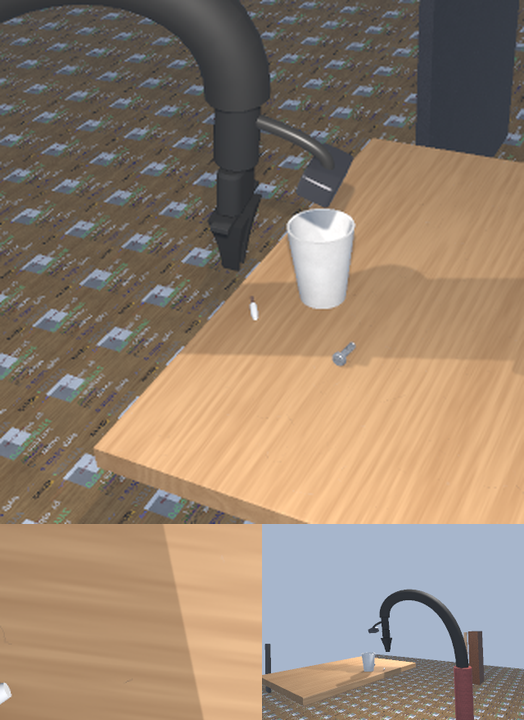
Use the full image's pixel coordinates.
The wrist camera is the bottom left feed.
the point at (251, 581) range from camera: 21.6 centimeters.
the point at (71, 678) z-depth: 22.5 centimeters.
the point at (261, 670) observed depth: 22.6 centimeters.
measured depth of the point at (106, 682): 22.6 centimeters.
